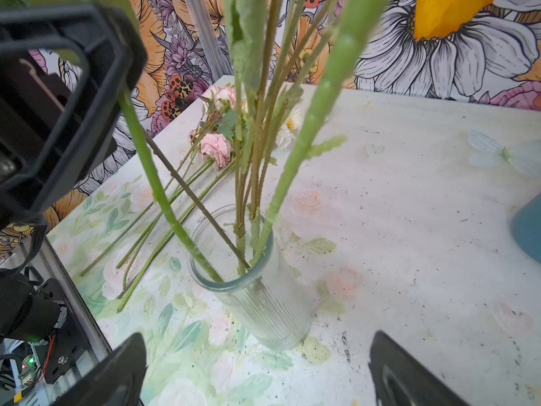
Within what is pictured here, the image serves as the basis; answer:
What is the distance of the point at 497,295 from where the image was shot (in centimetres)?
28.1

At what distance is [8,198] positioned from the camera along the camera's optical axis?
0.081m

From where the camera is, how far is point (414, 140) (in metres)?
0.449

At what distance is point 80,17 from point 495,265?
42.9 centimetres

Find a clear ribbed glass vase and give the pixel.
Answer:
(255,292)

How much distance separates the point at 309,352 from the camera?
284 mm

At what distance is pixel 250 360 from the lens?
0.291 metres

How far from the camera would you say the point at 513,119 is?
16.83 inches

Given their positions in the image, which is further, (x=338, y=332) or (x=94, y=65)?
(x=338, y=332)

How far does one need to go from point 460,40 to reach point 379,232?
372 millimetres

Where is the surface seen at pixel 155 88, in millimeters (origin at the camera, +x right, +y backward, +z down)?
(-358, -698, -329)

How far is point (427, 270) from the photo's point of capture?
312mm

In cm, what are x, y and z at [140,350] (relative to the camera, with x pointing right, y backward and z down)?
(-5.0, -8.2, 5.3)

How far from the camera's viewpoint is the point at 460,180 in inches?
14.93

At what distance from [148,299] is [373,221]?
39.6 centimetres

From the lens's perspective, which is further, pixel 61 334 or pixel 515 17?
pixel 515 17

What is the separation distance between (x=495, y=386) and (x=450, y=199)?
0.225 m

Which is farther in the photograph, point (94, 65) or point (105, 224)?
point (105, 224)
